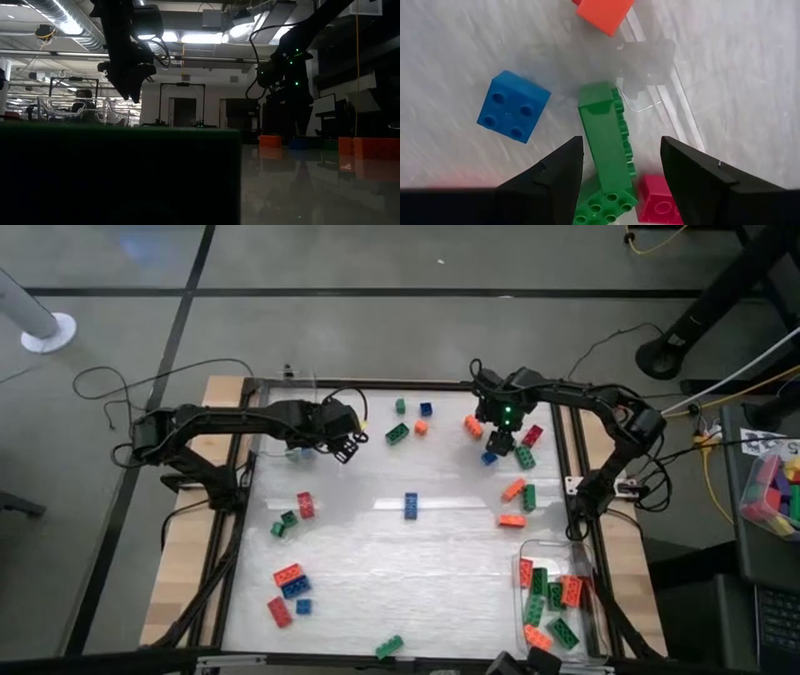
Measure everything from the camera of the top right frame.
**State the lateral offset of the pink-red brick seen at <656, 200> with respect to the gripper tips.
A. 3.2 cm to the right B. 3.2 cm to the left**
A

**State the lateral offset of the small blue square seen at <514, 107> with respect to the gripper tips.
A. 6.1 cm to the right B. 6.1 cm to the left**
B

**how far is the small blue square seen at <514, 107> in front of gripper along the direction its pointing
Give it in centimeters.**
1.7 cm

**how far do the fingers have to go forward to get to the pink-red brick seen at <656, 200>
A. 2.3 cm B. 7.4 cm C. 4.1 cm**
A

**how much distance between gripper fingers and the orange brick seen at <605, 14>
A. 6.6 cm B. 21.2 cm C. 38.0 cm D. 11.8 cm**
A

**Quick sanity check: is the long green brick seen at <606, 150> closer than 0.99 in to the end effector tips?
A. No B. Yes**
B

